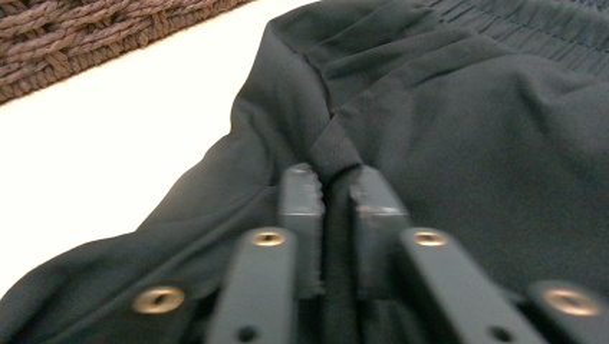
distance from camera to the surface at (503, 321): 0.049 m
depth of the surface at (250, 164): 0.127 m
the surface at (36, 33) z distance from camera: 0.139 m
